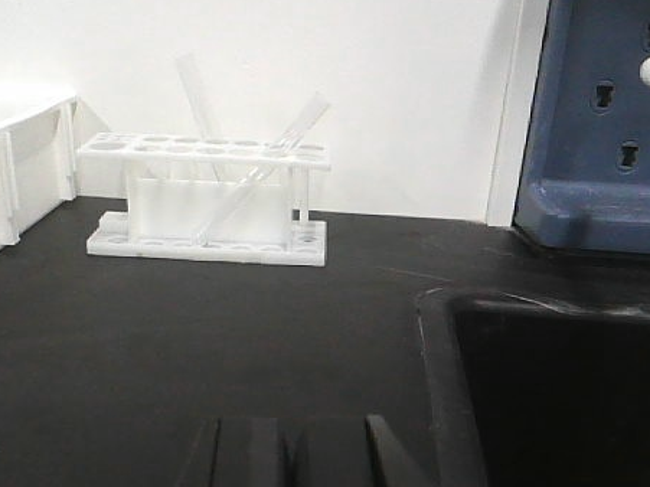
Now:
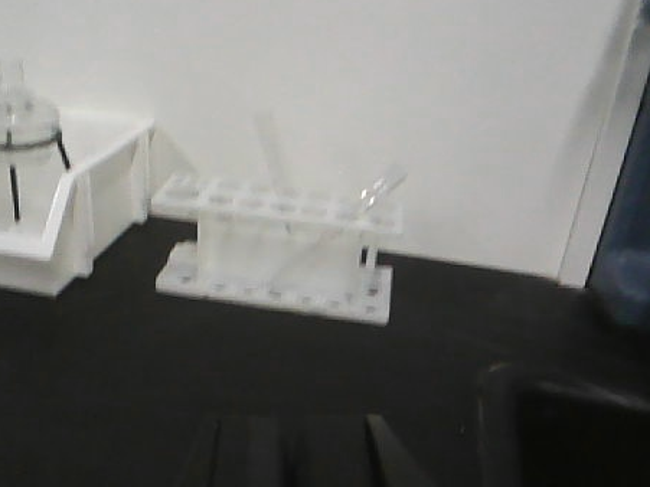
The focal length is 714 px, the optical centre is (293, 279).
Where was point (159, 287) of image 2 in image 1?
[90, 248]
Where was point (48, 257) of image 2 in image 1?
out of view
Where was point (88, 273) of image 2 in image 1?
[15, 241]
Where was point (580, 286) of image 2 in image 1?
[507, 225]
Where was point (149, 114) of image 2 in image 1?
[69, 89]
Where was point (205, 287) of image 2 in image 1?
[138, 245]
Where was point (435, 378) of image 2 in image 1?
[375, 302]
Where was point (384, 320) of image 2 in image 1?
[321, 261]
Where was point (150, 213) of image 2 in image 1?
[78, 192]
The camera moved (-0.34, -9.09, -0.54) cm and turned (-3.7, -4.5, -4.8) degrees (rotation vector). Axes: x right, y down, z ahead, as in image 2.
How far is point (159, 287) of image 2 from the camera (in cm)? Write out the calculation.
In image 1: (90, 248)
Lens distortion: small
With the camera's turn undone = (90, 248) rotated by (3.7, 4.5, 4.8) degrees = (154, 188)
Parallax in y = 188 - 287 = -99 px
Pixels from centre = 188 - 279 = -91 px
Depth = (focal length × move down - pixels from centre × move ahead) / parallax = (714 × (-9.09) - (-91) × (-0.54)) / (-99) = (-6490.26 - 49.14) / (-99) = -6539.4 / (-99) = 66.1 cm
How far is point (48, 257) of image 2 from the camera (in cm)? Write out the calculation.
In image 1: out of view, so can't triangulate
Estimated depth ≈ 59.2 cm
